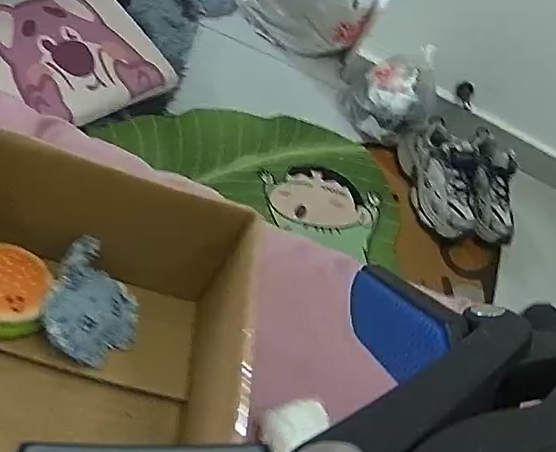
Seen from the camera, of the burger toy located at (1, 287) and point (129, 335) the further one is point (129, 335).
The image puts point (252, 170) at a depth of 108.4 centimeters.
The camera is separated from the grey plush located at (90, 302) by 32.0 centimeters.
From where the picture was taken, point (398, 420) is about 7.7 centimeters away.
The offset in depth of point (348, 44) relative to point (182, 100) is 22.2 centimeters.
From the viewpoint of this photo, point (432, 24) is 123.9 centimeters away.
The image puts point (74, 54) at a depth of 93.1 centimeters.
